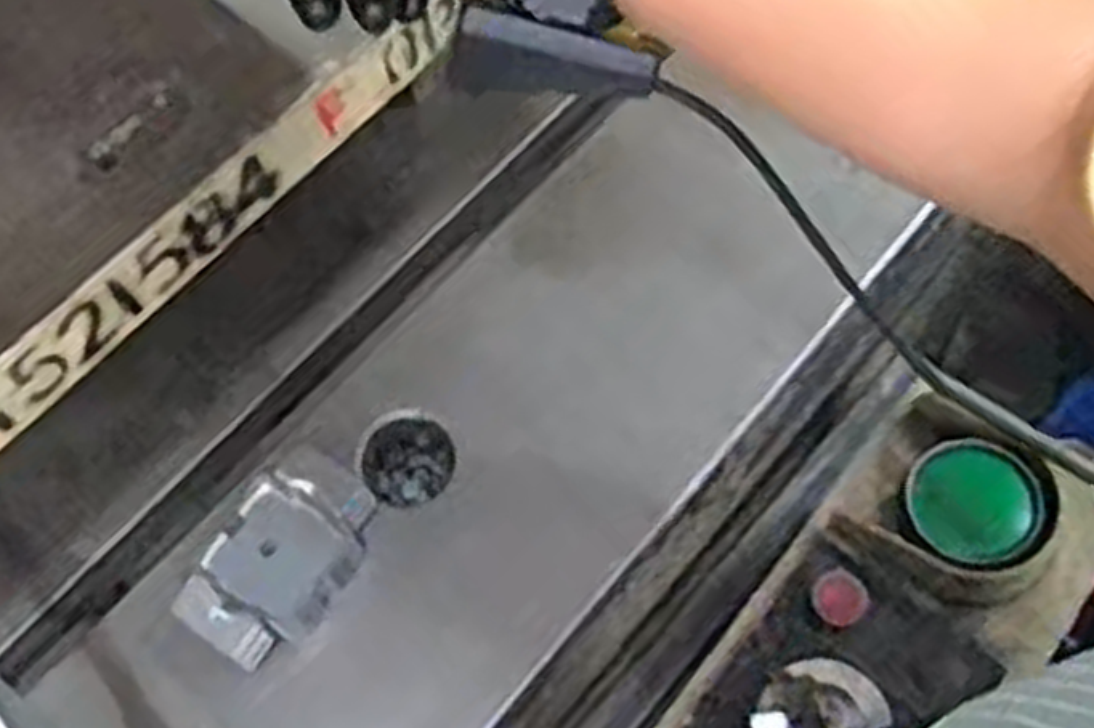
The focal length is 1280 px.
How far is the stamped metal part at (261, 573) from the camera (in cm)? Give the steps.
Edge pixels: (343, 467), (214, 649)
True span ≈ 10.0 cm
Span in the image = √((343 - 214)² + (649 - 467)²) = 223 px
Distance = focal length × true span / span in the image = 1280 × 10.0 / 223 = 57.4 cm
